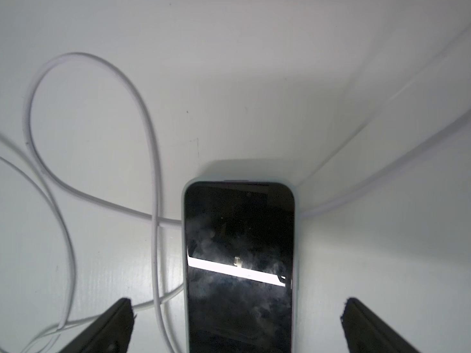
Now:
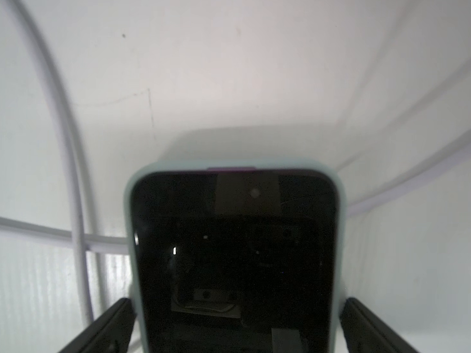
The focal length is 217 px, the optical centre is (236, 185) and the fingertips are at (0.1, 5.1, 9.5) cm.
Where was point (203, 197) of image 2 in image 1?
[223, 199]
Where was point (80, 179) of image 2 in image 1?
[158, 186]
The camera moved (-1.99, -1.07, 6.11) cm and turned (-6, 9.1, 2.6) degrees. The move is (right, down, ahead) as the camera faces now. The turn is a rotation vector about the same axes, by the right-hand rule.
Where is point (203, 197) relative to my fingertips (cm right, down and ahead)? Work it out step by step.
Match in image 1: (223, 199)
Lens distortion: small, but non-square pixels can throw off triangulation
Depth by eye ≈ 7.8 cm
Right of the camera = (x - centre x) × depth / focal length = (203 - 236) × 7.8 / 217 = -1.2 cm
Down from the camera = (y - centre y) × depth / focal length = (197 - 185) × 7.8 / 217 = 0.4 cm
From the fingertips = (right, down, depth) - fingertips = (-1.2, 0.4, 7.8) - (0.1, 5.1, 9.5) = (-1.3, -4.7, -1.7) cm
Would the fingertips close on that exact spot? no
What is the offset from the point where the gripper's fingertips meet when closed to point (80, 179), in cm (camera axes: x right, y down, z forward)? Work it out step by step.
Match in image 1: (158, 186)
Lens distortion: small
Without the rotation = (158, 186) rotated by (6, -9.1, -2.6) degrees = (115, 167)
Shift in x = 115 - 80 = 35 px
Pixels from centre = 115 - 236 = -121 px
Depth = (focal length × move right - pixels from centre × move ahead) / shift = (217 × (-1.99) - (-121) × 6.11) / 35 = (-431.83 - (-739.31)) / 35 = 307.48 / 35 = 8.8 cm
Right of the camera = (x - centre x) × depth / focal length = (80 - 236) × 8.8 / 217 = -6.3 cm
Down from the camera = (y - centre y) × depth / focal length = (179 - 185) × 8.8 / 217 = -0.2 cm
From the fingertips = (right, down, depth) - fingertips = (-6.3, -0.2, 8.8) - (0.1, 5.1, 9.5) = (-6.4, -5.3, -0.7) cm
Would the fingertips close on that exact spot? no
